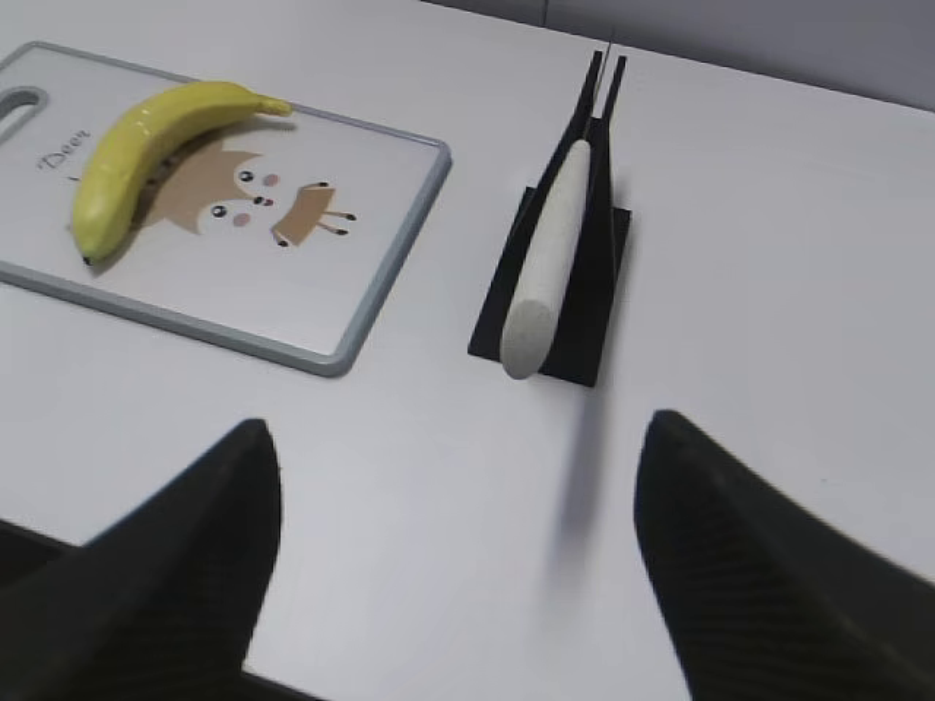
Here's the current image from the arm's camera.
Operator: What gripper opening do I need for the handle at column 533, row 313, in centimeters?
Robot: 1.8 cm
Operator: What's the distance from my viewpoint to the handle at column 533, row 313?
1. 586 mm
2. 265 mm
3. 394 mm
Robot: 2. 265 mm
